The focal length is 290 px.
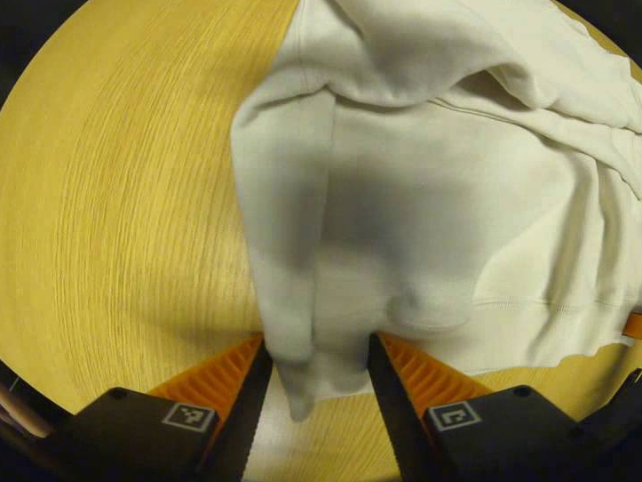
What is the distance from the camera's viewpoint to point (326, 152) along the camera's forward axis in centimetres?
14.9

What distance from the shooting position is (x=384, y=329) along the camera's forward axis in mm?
163

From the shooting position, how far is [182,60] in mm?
152

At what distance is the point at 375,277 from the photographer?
0.527ft

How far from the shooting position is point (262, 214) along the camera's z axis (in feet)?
0.507

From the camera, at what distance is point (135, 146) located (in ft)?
0.518

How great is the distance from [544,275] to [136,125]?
0.326 metres

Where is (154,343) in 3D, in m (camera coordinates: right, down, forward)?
(-0.122, 0.087, 0.171)

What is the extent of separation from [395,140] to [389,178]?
2.6 centimetres

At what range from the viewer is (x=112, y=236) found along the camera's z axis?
0.164m

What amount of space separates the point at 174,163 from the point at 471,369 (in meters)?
0.263

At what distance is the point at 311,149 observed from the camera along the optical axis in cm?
14.9

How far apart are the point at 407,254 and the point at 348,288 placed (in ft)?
0.132

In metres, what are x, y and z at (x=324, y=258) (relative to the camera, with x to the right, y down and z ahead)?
(0.002, 0.011, 0.160)

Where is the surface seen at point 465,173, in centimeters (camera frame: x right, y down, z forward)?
(8.6, -4.4, 14.8)

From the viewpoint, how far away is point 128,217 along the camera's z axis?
16.3 centimetres

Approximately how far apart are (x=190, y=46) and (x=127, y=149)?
102 mm
